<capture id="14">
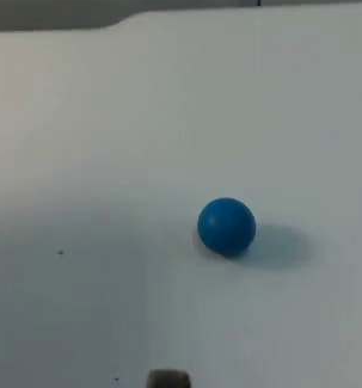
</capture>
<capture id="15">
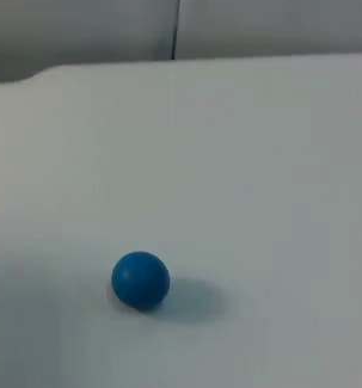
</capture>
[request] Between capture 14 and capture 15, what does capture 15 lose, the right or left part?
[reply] Left
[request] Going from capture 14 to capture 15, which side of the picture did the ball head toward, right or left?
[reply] Left
